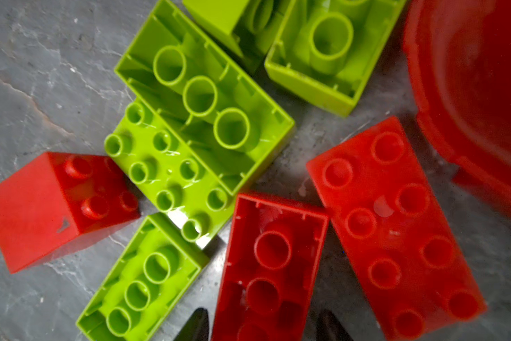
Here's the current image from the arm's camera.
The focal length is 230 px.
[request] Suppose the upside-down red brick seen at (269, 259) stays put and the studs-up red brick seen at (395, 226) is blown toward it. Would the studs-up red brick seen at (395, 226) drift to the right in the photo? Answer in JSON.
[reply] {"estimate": "no"}
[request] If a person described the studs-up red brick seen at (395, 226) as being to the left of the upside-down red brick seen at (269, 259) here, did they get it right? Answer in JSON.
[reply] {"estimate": "no"}
